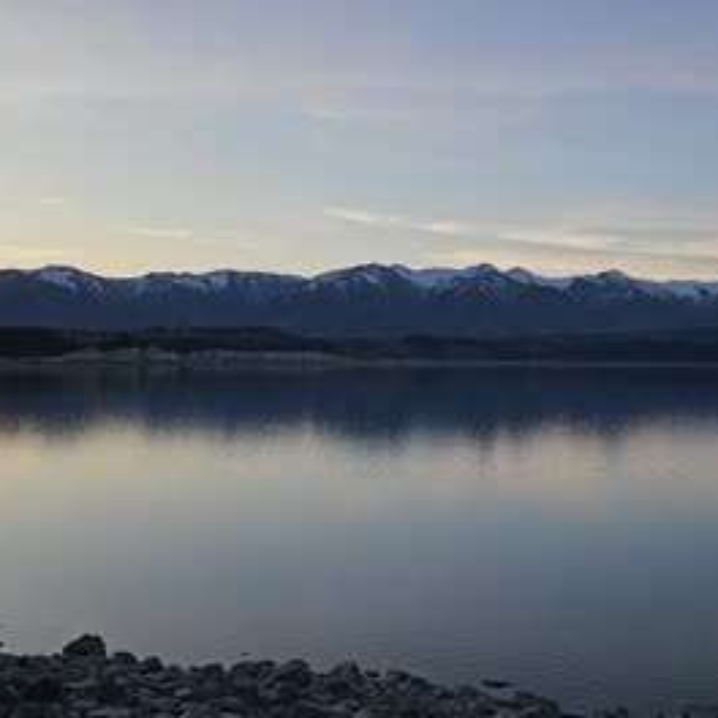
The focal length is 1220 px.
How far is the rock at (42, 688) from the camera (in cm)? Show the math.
Edges: (22, 691), (62, 691)
True span ≈ 35.0 cm
Span in the image = 62 - 22 = 40 px
Depth = focal length × true span / span in the image = 1220 × 35.0 / 40 = 1067.5 cm
